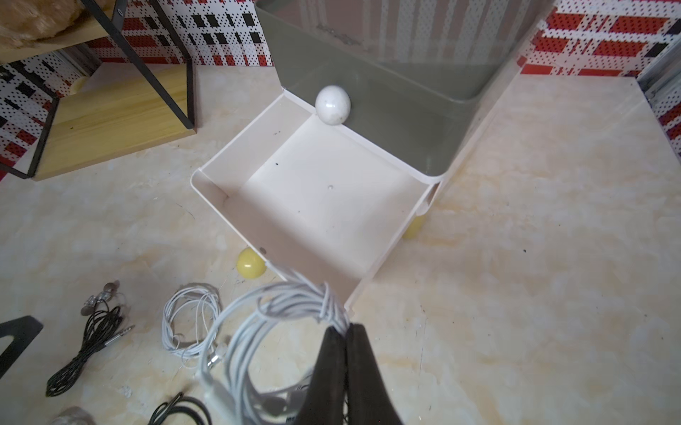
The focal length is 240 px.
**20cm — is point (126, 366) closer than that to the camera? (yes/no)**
No

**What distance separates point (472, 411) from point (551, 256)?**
20.6cm or so.

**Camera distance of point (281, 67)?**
I'd estimate 23.2cm.

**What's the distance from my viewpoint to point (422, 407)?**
Roughly 25.4cm.

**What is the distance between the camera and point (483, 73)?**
Maybe 15.4cm.

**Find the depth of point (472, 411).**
The depth is 25.0cm.

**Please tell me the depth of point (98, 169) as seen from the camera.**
About 43.4cm.

